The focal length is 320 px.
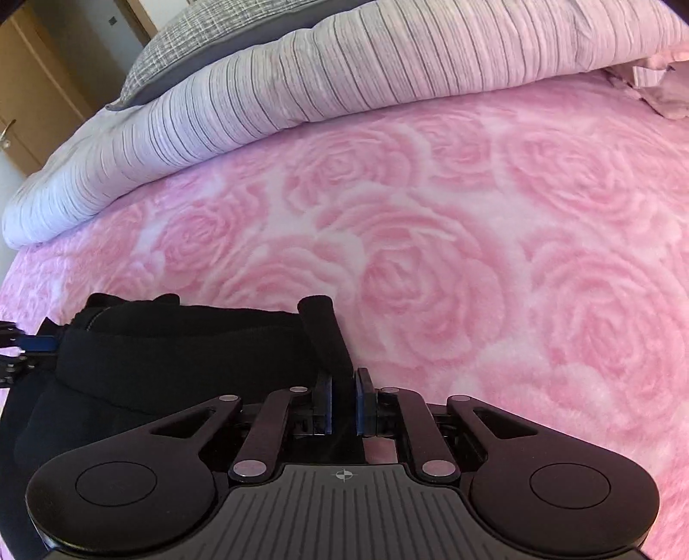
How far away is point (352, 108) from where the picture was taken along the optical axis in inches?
10.35

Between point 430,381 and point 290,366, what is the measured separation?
6.6cm

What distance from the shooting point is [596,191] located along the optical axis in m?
0.163

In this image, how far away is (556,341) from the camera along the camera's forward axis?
0.132m

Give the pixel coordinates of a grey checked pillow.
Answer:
(172, 60)

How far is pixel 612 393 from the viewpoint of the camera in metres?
0.110

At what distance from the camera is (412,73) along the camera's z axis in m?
0.227

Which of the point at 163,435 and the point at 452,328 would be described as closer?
the point at 163,435

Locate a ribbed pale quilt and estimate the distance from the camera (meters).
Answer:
(345, 86), 0.239 meters

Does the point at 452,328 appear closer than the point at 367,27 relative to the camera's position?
Yes

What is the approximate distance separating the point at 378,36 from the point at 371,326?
24.1cm

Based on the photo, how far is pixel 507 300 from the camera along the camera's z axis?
15.0 cm

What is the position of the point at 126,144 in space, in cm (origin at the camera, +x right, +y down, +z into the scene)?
(-27.5, -19.3, 28.9)

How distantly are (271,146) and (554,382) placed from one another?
11.96 inches

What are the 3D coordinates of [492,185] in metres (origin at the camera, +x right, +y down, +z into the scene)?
(0.095, -0.076, 0.188)

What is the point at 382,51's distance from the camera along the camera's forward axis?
21.1 cm

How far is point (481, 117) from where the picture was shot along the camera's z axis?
0.226 m

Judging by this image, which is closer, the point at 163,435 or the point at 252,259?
the point at 163,435

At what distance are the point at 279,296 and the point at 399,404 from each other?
122 millimetres
